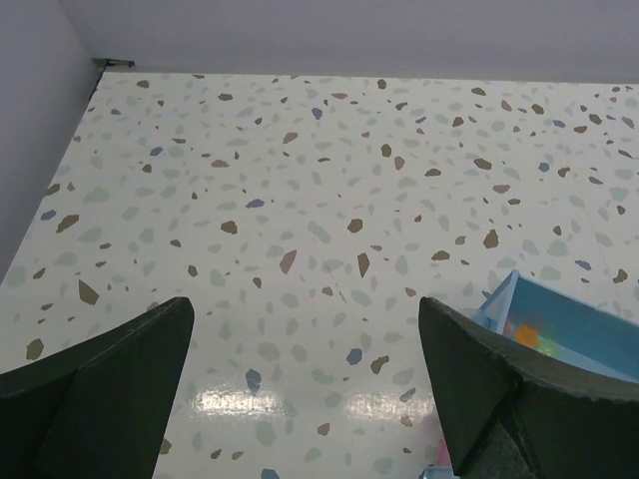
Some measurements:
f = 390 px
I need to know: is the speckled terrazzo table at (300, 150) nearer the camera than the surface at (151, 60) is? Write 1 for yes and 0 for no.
1
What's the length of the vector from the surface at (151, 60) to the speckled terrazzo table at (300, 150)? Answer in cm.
Approximately 28.4 centimetres.
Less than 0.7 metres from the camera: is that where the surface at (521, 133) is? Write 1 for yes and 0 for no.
1
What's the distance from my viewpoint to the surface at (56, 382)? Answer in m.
Approximately 0.074 metres.
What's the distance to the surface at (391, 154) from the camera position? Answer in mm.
Approximately 457 millimetres.
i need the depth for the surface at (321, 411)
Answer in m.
Approximately 0.316 metres.
